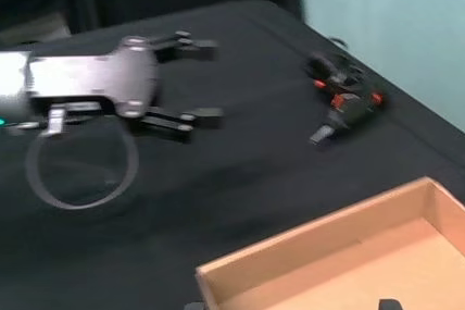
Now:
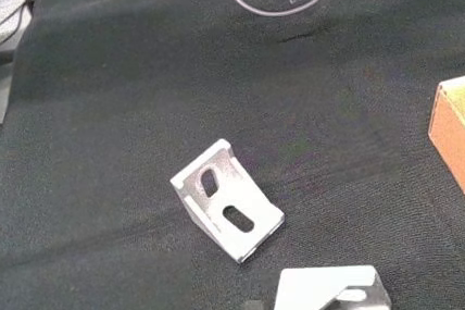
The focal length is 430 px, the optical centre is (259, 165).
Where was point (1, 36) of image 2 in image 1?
out of view
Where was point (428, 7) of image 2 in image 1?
[220, 180]
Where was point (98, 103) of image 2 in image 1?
out of view
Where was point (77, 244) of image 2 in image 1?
out of view
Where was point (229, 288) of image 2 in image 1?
out of view
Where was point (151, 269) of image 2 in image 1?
out of view
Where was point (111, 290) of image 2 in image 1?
out of view
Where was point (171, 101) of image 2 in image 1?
out of view
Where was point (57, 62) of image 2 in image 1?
out of view
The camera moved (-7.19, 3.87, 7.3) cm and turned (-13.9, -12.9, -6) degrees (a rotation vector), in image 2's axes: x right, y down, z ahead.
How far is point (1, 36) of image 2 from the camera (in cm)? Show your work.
In image 1: out of view, so can't triangulate
Estimated depth ≈ 182.2 cm
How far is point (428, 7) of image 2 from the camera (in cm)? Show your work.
In image 1: (220, 180)
Lens distortion: small
With the camera's turn undone = (220, 180) rotated by (13.9, 12.9, 6) degrees = (322, 75)
Disparity in x = 322 - 428 = -106 px
Pixels from centre = 322 - 259 = 63 px
Depth = (focal length · move right - pixels from centre · move ahead) / disparity = (430 · (-7.19) - 63 · 7.3) / (-106) = (-3091.7 - 459.9) / (-106) = -3551.6 / (-106) = 33.5 cm
